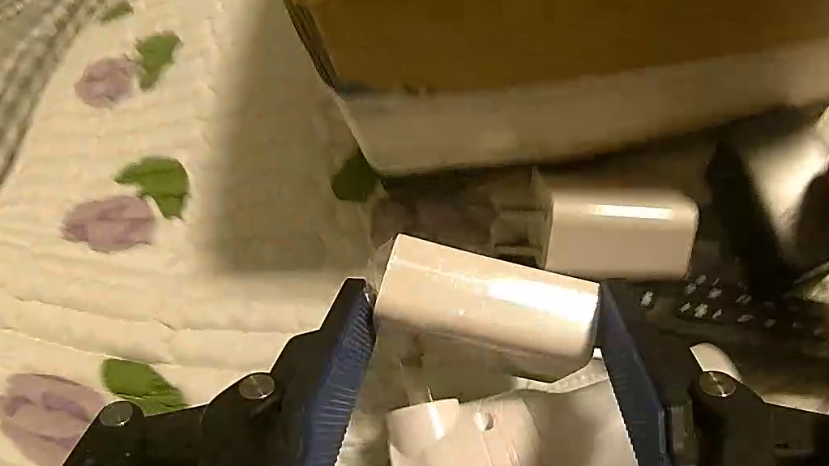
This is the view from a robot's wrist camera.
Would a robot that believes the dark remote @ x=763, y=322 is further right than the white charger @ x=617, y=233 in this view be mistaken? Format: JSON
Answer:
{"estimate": "no"}
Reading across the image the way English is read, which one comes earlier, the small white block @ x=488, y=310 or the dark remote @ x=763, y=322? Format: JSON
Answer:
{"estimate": "the small white block"}
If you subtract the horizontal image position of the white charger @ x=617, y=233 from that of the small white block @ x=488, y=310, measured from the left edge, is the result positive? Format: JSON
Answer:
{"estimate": "no"}
